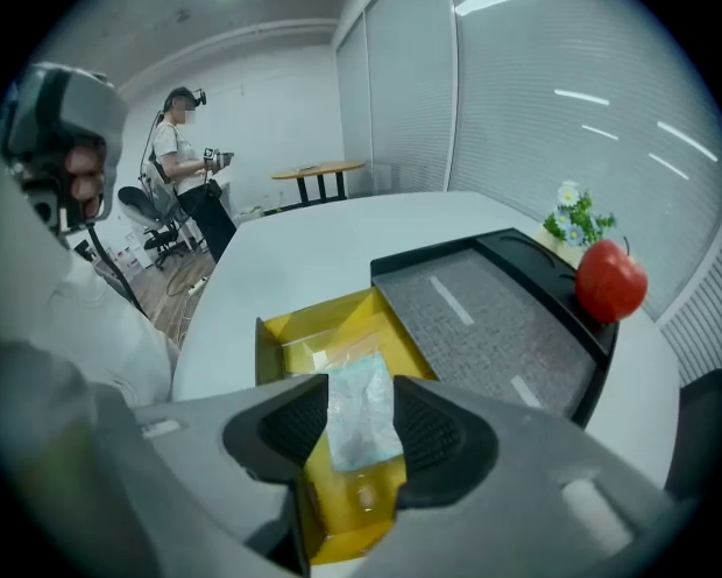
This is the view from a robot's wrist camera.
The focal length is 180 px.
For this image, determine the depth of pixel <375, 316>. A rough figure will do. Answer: ~21 centimetres
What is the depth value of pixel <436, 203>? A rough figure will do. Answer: ~53 centimetres
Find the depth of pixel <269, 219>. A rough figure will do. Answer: ~49 centimetres
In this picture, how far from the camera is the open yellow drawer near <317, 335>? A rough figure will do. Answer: ~19 centimetres
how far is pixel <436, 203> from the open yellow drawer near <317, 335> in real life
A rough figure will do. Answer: ~56 centimetres
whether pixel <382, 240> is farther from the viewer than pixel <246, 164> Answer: no
